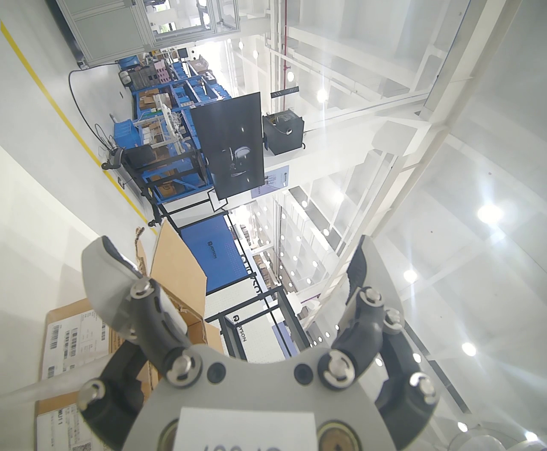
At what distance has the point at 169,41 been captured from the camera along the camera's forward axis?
8.094ft

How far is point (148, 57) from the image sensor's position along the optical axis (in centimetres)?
426.7

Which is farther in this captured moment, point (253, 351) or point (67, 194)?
point (253, 351)

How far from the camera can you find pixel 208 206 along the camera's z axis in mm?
3614

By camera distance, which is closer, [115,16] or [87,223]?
[87,223]

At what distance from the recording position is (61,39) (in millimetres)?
1769

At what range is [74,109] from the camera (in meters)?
1.77

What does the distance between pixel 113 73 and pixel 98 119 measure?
2072 mm

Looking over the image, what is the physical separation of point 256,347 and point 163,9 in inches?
218.11

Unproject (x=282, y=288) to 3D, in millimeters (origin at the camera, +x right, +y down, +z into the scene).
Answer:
(110, 313, 1082)

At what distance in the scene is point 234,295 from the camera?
323.9cm

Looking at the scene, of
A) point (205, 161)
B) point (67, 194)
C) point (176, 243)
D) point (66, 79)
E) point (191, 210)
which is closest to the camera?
point (176, 243)

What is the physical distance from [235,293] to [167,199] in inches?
71.48

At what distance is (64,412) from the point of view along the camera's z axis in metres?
0.21

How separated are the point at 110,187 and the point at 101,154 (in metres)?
0.38

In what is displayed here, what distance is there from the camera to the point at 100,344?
0.26 m

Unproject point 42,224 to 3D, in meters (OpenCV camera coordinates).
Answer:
(-0.376, -0.008, 0.327)

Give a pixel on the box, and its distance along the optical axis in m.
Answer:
(72, 337), 0.263 m
